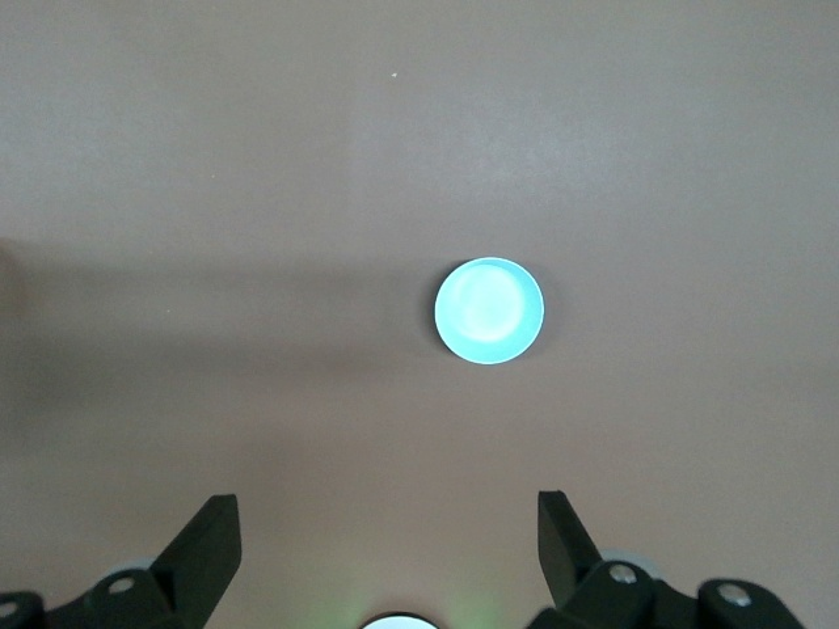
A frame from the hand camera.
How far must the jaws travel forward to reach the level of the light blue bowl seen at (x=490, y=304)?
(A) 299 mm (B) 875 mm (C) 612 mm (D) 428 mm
D
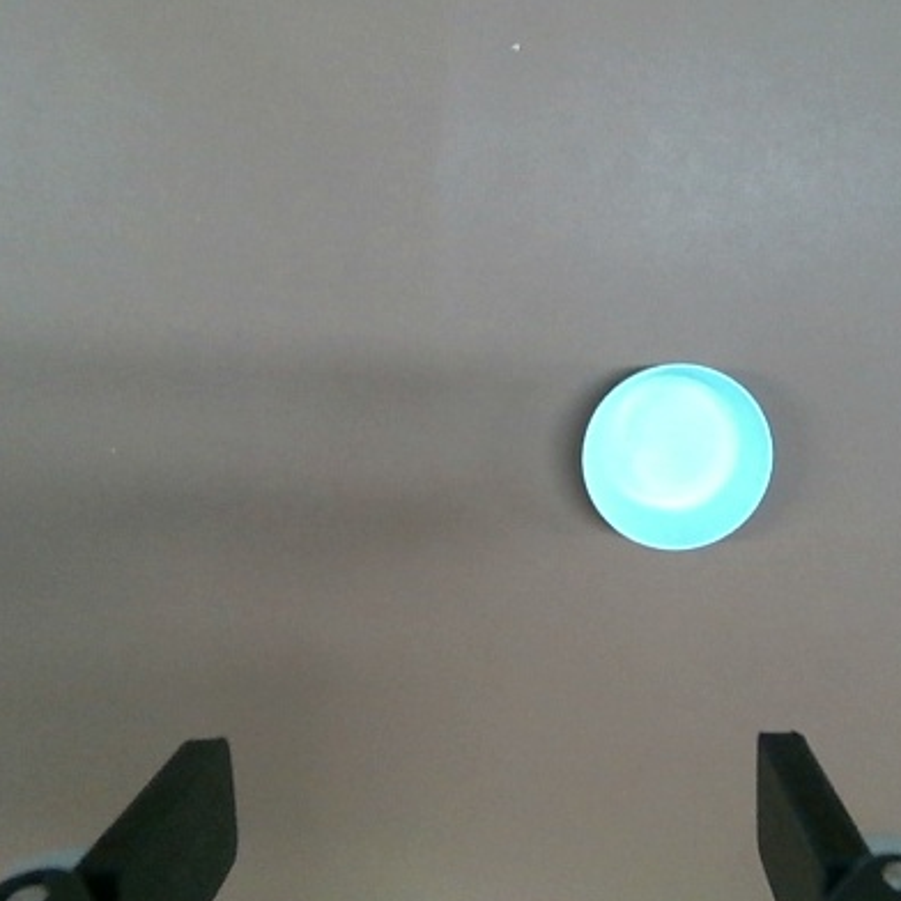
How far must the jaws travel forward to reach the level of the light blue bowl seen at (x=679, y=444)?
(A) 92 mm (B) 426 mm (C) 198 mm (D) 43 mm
B
